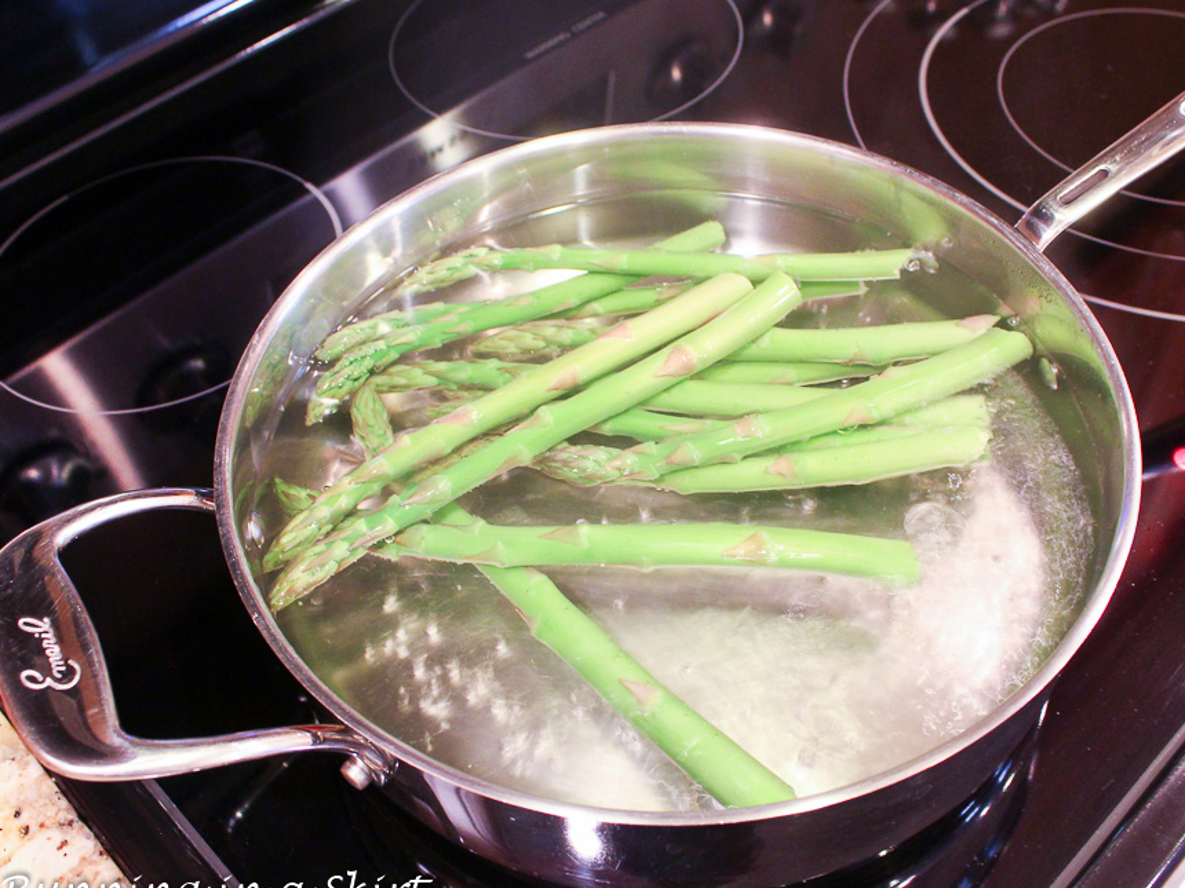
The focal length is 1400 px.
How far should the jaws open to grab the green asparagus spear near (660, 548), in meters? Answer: I'd put it at 0.012 meters.
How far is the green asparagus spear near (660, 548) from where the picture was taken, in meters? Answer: 0.443 meters, roughly.
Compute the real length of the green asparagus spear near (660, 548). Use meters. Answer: Probably 0.171 meters.
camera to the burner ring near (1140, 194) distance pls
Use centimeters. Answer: The depth is 58.1 centimeters.
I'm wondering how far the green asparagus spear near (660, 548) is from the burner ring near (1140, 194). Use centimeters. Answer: 27.8 centimeters
